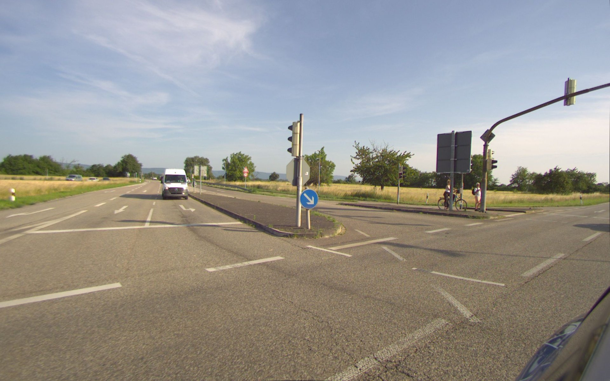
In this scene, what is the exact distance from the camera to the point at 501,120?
16.8 m

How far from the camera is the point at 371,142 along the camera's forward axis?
1961 inches

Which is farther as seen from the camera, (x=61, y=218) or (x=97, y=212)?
(x=97, y=212)

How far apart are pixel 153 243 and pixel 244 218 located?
218 inches

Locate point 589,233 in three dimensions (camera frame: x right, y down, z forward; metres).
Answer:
(9.38, 1.47, 10.24)

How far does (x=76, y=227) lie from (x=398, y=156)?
40.5m

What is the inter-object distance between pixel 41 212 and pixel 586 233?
901 inches

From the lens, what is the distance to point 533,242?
8.60 metres

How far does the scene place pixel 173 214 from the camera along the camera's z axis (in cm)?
1510

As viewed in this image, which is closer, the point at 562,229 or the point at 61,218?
the point at 562,229

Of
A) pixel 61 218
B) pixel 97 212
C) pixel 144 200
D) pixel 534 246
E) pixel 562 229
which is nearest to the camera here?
pixel 534 246

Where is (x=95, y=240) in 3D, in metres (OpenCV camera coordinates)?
(-5.37, 1.34, 8.23)

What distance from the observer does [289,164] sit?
1028 centimetres

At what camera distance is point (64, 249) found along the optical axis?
7.12 meters

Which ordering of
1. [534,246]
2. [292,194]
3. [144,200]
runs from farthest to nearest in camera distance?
[292,194]
[144,200]
[534,246]

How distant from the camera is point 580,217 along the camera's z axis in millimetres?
15910

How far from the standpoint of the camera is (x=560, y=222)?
13814mm

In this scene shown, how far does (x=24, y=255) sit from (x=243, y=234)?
502cm

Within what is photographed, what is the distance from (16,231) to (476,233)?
47.7 feet

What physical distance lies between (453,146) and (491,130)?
2019 millimetres

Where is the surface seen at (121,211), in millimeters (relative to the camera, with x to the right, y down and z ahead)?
(-9118, 1218, 15999)

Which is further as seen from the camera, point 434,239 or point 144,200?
point 144,200

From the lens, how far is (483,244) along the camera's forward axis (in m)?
8.20
